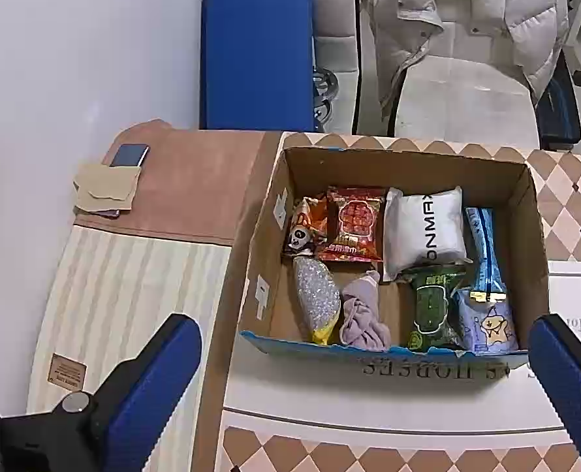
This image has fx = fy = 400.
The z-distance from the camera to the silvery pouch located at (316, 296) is 0.474 m.
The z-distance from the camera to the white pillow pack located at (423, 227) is 0.468 m.
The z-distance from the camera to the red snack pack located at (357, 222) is 0.510 m.
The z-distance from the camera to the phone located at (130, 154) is 0.689 m.
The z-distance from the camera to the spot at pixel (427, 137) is 0.954 m.
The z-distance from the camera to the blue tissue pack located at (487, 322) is 0.430 m.
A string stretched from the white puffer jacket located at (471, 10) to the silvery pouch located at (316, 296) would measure 0.961 m.
